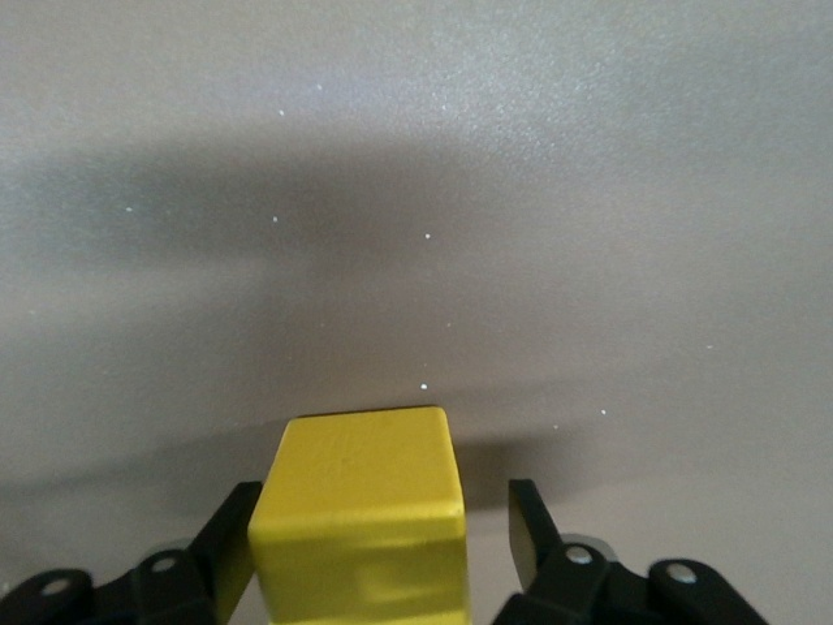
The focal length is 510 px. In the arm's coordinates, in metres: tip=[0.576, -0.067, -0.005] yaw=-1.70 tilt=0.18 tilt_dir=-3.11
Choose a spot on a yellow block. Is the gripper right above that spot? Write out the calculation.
Yellow block: pixel (357, 527)
Where the gripper would land: (386, 497)
Gap right in the picture ≈ -0.006 m
Gap up in the picture ≈ 0.022 m (measured in the arm's xy plane; from this camera angle, the point appears below the landing spot)
Picture right, in the arm's axes = (cos(yaw), sin(yaw)) = (cos(-1.70), sin(-1.70)) = (-0.129, -0.992)
Picture up, in the arm's axes = (-sin(yaw), cos(yaw)) = (0.992, -0.129)
Move = gap right × picture right + gap up × picture up = -0.006 × (-0.129, -0.992) + 0.022 × (0.992, -0.129) = (0.023, 0.003) m
Target = tip + move = (0.576, -0.067) + (0.023, 0.003) = (0.599, -0.064) m
Distance to move = √(0.023² + 0.003²) = 0.023 m
Lined up (within 0.02 m)? 0.023 ≥ 0.02, so no
